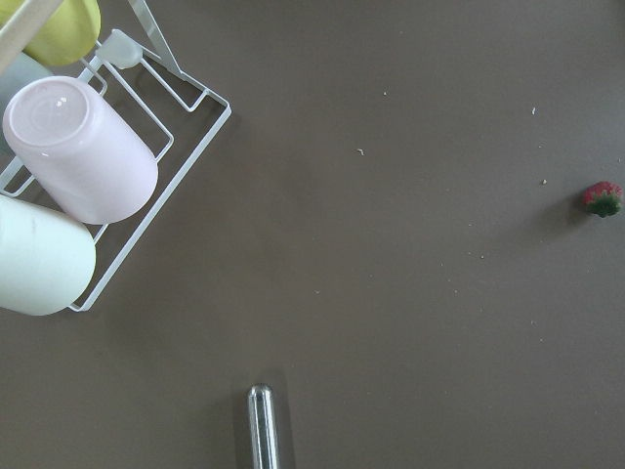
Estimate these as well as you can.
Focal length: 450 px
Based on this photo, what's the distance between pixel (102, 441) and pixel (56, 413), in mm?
46mm.

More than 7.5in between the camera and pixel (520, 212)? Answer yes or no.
Yes.

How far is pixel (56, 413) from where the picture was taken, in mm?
384mm.

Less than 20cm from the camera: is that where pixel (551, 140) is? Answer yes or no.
No.

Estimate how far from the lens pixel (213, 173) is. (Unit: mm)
420mm.

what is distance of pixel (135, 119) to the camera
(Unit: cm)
42.1cm.

